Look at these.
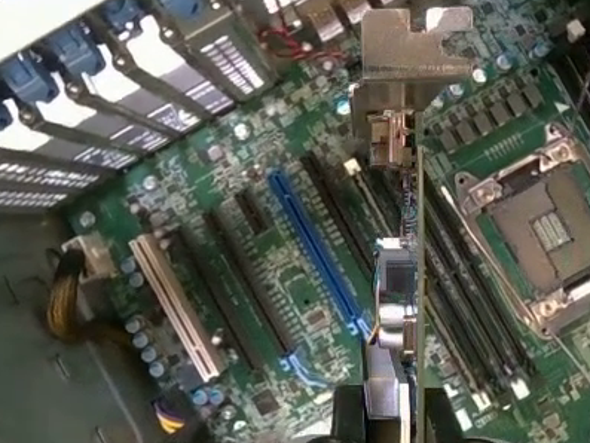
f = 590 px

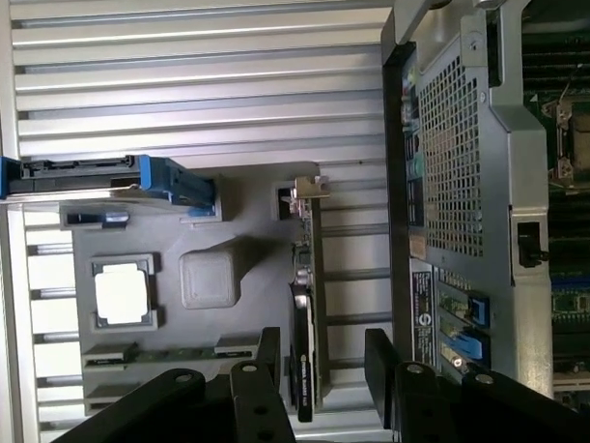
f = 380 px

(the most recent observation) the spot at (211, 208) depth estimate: 30 centimetres
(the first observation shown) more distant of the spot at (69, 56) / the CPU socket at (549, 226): The CPU socket at (549, 226)
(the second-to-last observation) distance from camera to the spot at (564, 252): 30 centimetres
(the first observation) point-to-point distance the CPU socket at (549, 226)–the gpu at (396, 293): 20 centimetres
